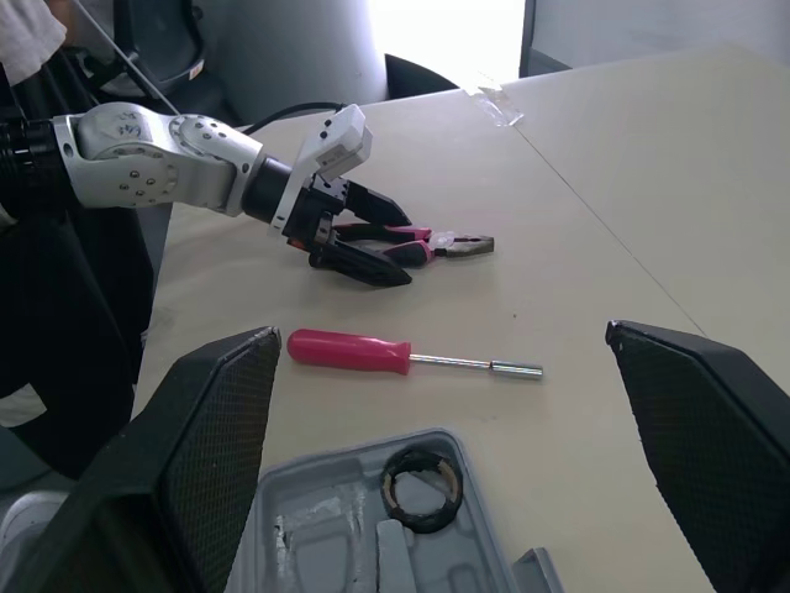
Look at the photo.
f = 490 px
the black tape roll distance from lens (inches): 11
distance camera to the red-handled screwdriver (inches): 13
